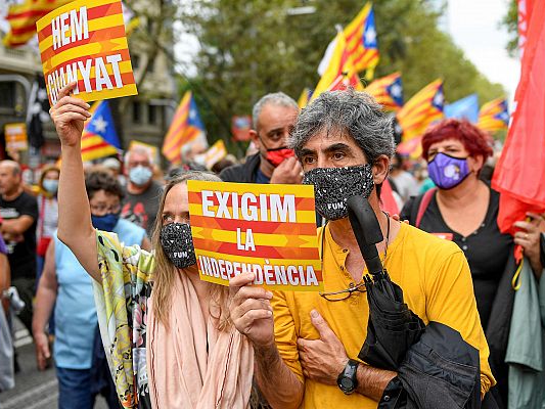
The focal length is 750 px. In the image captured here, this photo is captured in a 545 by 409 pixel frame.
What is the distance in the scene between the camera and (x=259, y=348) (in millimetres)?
2263

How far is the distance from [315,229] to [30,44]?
374 inches

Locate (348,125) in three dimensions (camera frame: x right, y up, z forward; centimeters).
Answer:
(24, 25, 236)

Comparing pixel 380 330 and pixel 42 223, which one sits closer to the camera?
pixel 380 330

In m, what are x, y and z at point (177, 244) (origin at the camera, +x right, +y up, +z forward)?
(-0.36, -0.15, 2.82)

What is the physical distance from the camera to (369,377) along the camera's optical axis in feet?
7.51

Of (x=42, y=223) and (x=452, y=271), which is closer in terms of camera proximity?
(x=452, y=271)

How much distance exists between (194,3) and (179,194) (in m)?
19.6

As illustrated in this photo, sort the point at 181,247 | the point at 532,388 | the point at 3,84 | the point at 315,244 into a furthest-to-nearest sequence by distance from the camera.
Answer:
the point at 3,84 → the point at 532,388 → the point at 181,247 → the point at 315,244

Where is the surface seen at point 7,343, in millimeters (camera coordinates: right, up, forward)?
(-1830, -958, 5247)

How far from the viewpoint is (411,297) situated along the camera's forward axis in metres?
2.33

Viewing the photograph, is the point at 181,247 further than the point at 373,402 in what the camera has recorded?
Yes

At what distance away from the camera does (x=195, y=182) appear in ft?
7.48

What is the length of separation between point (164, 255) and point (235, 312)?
2.54 ft

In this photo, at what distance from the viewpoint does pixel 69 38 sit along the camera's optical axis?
109 inches

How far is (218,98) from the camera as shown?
2632 centimetres

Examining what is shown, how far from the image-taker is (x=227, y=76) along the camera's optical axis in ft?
82.2

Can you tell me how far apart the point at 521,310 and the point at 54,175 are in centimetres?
731

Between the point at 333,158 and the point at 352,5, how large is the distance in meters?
29.4

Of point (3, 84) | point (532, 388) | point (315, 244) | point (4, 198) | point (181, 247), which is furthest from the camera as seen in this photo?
point (3, 84)

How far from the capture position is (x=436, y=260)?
2.34 m

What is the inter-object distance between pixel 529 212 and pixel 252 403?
1947mm

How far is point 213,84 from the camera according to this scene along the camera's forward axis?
82.9 feet
